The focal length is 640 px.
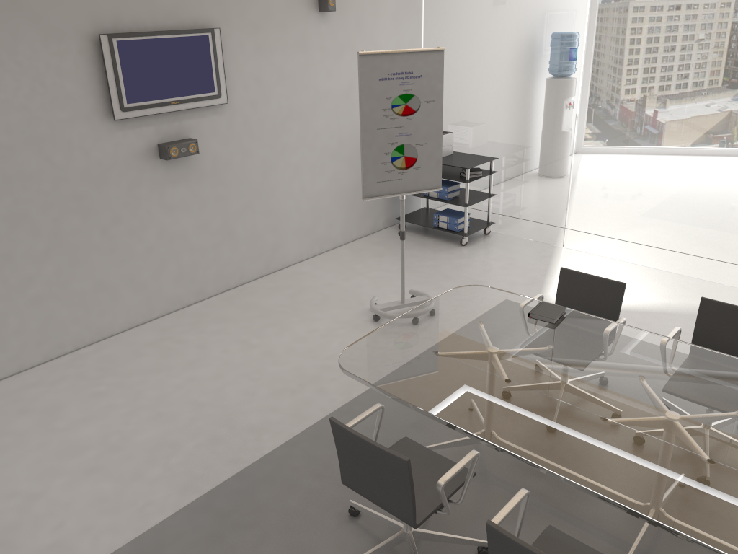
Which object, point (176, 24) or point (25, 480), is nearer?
point (25, 480)

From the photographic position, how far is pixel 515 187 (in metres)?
6.84

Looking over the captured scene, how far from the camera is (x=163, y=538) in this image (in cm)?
314

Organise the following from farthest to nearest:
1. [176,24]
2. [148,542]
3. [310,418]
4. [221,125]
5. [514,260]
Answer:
[514,260] → [221,125] → [176,24] → [310,418] → [148,542]

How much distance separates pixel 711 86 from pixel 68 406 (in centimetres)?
551

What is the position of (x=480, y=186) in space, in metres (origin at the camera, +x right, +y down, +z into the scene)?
(1.24, -1.01, 7.14)

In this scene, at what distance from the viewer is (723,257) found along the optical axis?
5.66 m

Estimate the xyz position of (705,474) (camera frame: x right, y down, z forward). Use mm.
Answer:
(1276, 746, 2420)

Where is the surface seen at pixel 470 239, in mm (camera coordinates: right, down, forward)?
(1112, -405, 6970)

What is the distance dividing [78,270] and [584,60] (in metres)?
4.75

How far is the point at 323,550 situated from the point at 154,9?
393 centimetres

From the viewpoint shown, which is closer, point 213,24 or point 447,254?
point 213,24

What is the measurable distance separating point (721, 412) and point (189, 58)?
14.2ft

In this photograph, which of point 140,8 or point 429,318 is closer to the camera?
point 429,318

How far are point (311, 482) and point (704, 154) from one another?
172 inches

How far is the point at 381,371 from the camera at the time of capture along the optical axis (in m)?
3.16

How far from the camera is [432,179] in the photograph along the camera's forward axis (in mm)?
4981

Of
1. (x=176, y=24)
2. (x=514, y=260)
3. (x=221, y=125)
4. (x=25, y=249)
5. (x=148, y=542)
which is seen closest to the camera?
(x=148, y=542)

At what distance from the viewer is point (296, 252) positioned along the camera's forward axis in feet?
21.1

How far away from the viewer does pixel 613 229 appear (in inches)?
246

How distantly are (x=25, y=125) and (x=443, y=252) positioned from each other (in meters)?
3.96

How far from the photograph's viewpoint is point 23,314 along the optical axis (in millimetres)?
4557

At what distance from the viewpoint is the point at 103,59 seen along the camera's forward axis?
4.49m
